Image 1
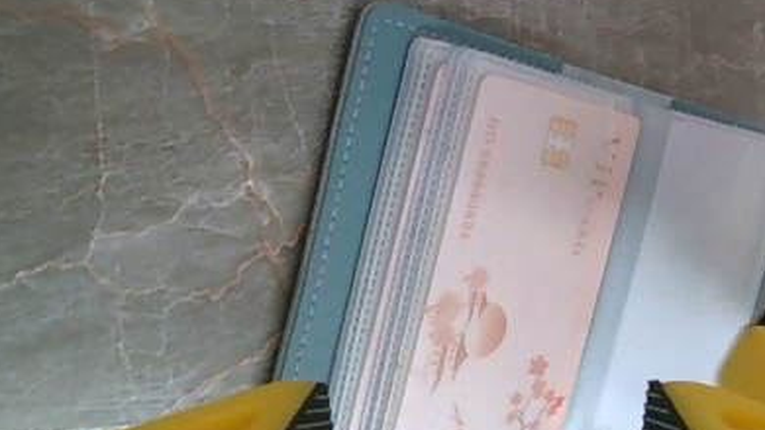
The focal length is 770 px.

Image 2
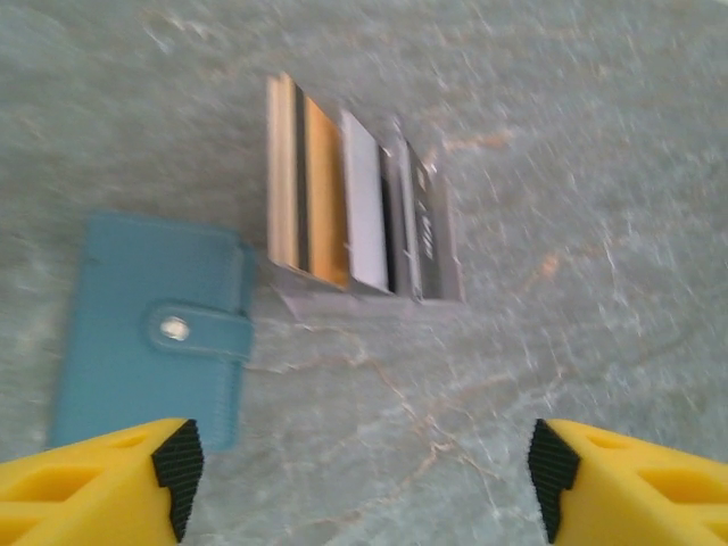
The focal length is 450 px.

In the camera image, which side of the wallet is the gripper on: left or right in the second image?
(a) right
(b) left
a

